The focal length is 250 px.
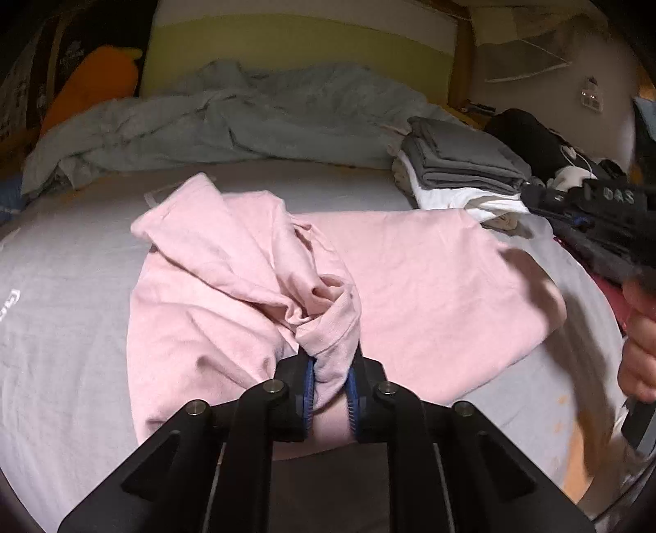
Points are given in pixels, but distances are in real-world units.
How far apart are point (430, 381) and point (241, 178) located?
37.4 centimetres

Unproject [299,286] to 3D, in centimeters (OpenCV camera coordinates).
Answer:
(-1.4, 0.6, 12.9)

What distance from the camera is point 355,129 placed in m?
0.474

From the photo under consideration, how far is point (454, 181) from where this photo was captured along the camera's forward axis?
27.4 centimetres

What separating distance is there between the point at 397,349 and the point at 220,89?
69.1cm

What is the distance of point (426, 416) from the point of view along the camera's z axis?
6.6 centimetres

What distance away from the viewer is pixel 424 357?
0.425ft

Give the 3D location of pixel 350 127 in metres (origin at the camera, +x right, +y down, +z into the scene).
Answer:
(0.053, -0.316, 0.478)

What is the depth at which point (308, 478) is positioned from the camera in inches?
3.13

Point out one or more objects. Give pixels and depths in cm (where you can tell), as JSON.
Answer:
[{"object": "pink garment", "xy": [431, 287], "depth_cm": 17.0}, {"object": "orange plush", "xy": [94, 81]}, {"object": "grey bed sheet", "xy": [62, 287]}, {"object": "crumpled grey-green blanket", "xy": [246, 119], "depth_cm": 44.0}]

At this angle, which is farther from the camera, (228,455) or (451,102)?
(451,102)

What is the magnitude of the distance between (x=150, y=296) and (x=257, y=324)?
66 mm

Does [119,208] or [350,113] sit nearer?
[119,208]

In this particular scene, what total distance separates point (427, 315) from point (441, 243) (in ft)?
0.262

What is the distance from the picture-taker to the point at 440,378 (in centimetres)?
11.8

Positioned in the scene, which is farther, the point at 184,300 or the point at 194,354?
the point at 184,300

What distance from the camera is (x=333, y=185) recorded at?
1.177ft

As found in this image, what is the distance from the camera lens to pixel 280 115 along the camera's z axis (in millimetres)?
446
